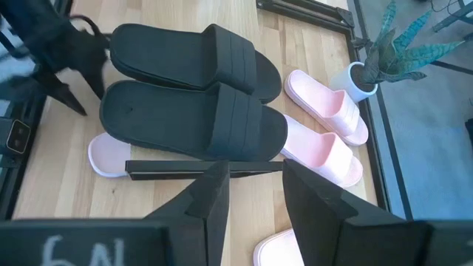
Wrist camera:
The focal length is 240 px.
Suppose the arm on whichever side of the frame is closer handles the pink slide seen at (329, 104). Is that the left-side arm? no
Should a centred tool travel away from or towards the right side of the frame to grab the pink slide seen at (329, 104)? towards
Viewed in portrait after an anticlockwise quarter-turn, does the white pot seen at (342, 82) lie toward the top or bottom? top
